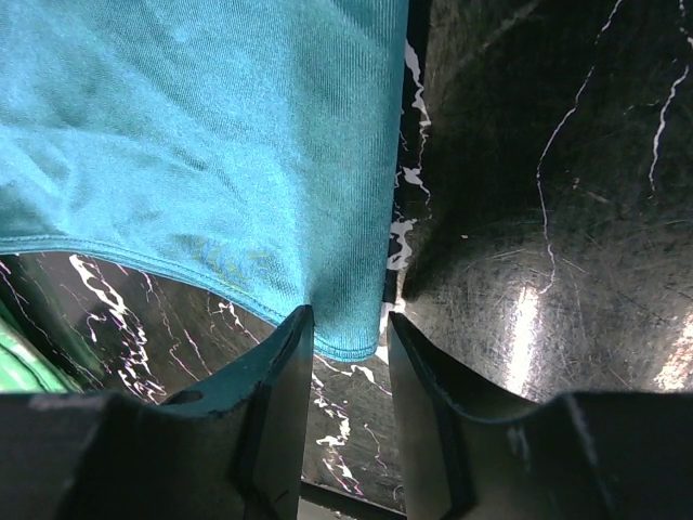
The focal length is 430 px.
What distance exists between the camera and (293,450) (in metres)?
0.102

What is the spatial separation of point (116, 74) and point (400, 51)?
9.2 centimetres

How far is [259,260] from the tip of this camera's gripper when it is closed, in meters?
0.040

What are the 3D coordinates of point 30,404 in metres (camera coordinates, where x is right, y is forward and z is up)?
(-0.026, 0.034, -0.011)

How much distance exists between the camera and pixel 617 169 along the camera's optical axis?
98 mm

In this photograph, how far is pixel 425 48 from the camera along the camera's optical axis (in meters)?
0.097

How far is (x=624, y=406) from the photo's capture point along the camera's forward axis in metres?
0.034

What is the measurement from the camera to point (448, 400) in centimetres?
7.3

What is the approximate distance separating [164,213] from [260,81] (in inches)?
3.07

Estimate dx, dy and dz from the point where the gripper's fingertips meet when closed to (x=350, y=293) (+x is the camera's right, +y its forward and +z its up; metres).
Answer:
(0.002, -0.004, 0.010)

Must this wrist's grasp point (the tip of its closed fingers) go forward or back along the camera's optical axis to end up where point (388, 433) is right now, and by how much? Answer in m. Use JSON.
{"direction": "forward", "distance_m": 0.073}

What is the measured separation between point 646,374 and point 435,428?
110 mm

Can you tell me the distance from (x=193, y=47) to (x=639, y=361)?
0.162 meters

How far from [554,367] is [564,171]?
0.246ft

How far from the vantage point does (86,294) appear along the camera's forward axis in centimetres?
25.2

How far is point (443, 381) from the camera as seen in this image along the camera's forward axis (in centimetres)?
8.5

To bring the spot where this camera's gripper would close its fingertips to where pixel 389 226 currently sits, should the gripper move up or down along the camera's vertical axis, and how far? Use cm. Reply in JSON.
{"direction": "up", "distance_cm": 3.1}

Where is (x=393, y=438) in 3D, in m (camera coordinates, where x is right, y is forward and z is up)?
(0.023, 0.223, -0.092)

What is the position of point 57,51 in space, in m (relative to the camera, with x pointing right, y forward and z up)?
(-0.094, 0.135, 0.069)

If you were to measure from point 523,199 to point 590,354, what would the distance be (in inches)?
2.43

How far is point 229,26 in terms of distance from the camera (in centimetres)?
10.8

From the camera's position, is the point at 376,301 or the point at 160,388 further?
the point at 160,388

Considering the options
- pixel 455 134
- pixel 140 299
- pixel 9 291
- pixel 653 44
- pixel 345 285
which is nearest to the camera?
pixel 653 44

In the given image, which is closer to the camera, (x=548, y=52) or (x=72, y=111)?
(x=548, y=52)

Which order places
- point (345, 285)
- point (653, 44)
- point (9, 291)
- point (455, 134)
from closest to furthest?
point (653, 44), point (455, 134), point (345, 285), point (9, 291)

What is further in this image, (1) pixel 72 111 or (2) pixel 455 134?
(1) pixel 72 111

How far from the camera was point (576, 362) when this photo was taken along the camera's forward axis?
141mm
